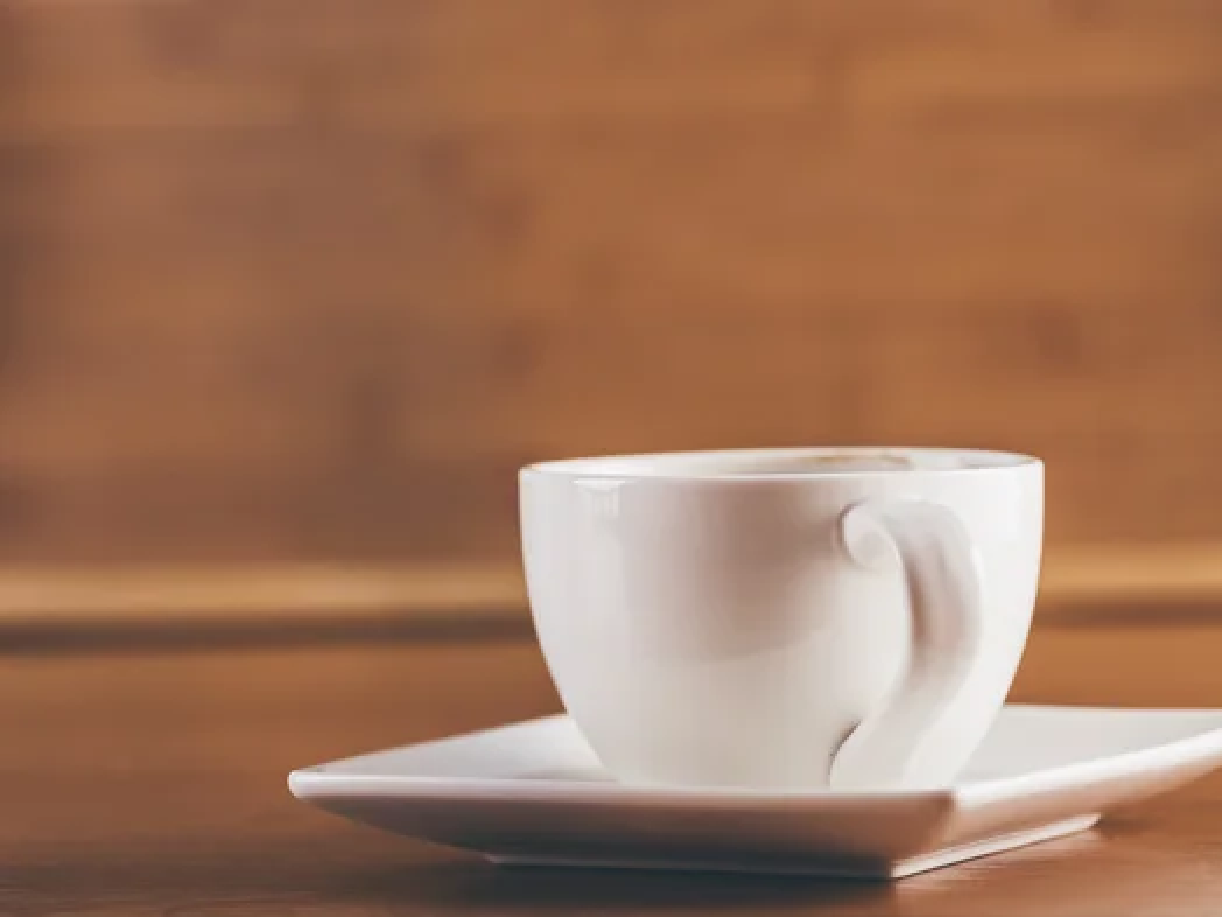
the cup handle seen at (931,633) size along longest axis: 48mm.
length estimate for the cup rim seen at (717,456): 99mm.
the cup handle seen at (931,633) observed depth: 560mm.
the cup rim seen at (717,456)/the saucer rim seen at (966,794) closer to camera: The saucer rim.
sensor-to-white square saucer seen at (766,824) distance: 537mm.
